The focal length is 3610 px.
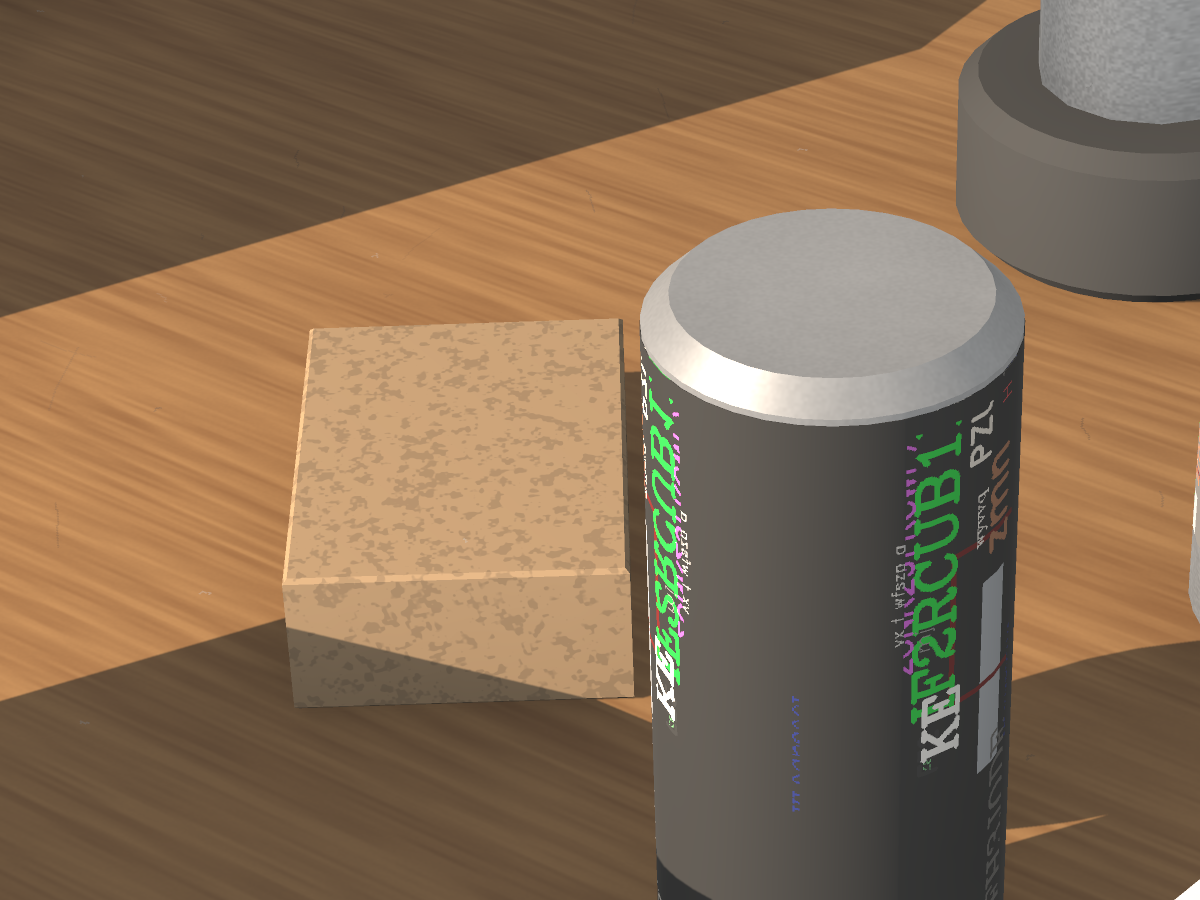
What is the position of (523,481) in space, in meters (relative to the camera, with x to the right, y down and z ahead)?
(-0.014, 0.006, 0.647)

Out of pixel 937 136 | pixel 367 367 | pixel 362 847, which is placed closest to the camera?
pixel 362 847

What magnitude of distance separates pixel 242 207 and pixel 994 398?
0.336 meters

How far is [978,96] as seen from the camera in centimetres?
75.1

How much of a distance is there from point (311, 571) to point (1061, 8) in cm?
21.3

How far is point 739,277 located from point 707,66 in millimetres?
347

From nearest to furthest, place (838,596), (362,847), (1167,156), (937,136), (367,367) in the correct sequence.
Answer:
(838,596)
(362,847)
(367,367)
(1167,156)
(937,136)

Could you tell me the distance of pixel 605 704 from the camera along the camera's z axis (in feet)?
2.095

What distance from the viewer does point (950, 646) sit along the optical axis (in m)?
0.502

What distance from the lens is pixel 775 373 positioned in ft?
1.568

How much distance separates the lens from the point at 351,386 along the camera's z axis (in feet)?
2.217

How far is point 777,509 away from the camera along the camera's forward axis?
0.485m

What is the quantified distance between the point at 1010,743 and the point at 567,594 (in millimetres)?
81

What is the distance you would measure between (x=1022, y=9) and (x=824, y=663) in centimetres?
39.1

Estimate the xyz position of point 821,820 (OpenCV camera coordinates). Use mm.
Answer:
(32, 53, 513)

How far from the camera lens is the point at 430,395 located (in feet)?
2.205

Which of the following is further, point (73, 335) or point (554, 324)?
point (73, 335)

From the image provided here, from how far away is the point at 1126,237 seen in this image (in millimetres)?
733

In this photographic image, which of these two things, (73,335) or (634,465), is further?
(73,335)

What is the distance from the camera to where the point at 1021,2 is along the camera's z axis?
0.861m

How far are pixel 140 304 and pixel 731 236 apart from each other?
275mm

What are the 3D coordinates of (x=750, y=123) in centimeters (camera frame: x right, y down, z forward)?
(3.4, -7.4, 81.5)

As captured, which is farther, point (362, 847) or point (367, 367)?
point (367, 367)
